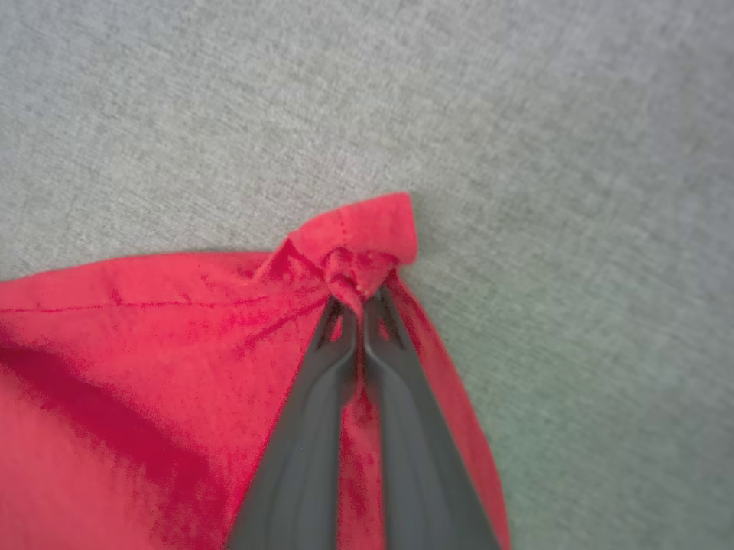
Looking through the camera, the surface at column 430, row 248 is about 9.6 cm away.
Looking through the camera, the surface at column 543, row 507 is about 10.1 cm away.
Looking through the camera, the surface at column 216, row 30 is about 9.9 cm away.
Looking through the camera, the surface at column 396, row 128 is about 9.5 cm away.
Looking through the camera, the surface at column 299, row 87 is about 9.7 cm away.
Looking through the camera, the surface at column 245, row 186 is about 10.1 cm away.
